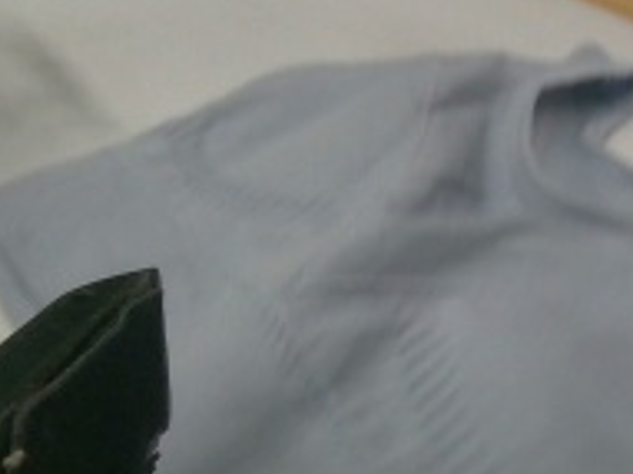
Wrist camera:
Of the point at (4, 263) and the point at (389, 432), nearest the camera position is the point at (389, 432).
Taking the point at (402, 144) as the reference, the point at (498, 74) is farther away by 6 cm.
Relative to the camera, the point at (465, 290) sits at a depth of 24 cm.
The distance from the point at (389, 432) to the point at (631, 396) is 8 cm.
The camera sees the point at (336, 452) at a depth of 20 cm.
